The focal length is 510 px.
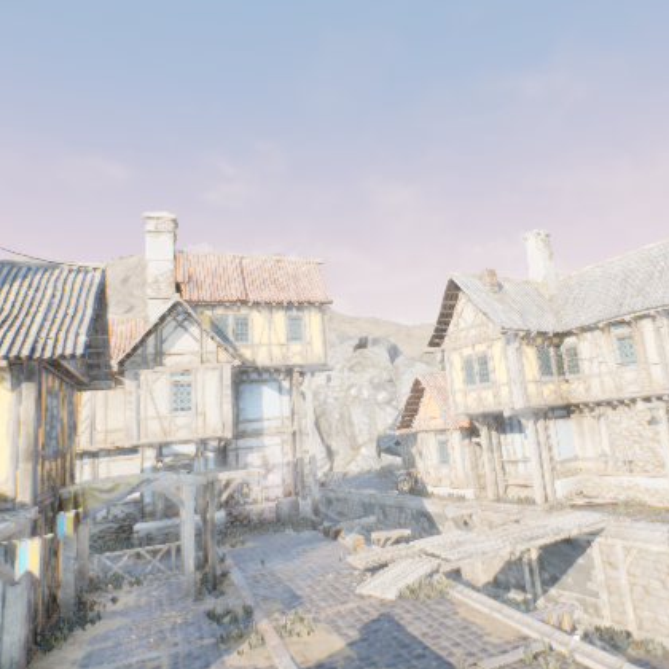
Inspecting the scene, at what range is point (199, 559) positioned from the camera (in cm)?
1709

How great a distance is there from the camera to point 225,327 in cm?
2378

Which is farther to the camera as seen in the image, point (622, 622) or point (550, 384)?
point (550, 384)

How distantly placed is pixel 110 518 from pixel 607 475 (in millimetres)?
20419

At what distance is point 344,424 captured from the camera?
59.7 m

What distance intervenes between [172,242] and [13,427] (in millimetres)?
15792

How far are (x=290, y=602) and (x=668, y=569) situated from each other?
10.9m

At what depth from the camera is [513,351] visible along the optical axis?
19669mm

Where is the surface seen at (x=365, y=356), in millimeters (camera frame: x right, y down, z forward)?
(4393, 2823, 67089)

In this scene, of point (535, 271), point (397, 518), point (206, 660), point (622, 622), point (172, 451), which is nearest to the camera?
point (206, 660)

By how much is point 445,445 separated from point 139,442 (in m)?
14.2

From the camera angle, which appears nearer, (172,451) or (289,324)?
(172,451)

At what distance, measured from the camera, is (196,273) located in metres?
24.9

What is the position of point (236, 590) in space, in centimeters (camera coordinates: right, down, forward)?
(-248, 671, 1402)

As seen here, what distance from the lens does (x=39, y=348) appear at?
11293 millimetres

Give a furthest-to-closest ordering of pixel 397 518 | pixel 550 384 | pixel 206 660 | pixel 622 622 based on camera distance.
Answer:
1. pixel 397 518
2. pixel 550 384
3. pixel 622 622
4. pixel 206 660

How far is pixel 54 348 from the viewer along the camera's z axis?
11337 mm

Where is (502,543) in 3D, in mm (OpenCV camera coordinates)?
(4808, 5937, 14146)

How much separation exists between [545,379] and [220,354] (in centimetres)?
1395

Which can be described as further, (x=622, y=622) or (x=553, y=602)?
(x=553, y=602)

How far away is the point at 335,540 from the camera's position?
18.3m

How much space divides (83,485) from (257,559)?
6177 mm

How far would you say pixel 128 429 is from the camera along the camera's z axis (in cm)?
2167
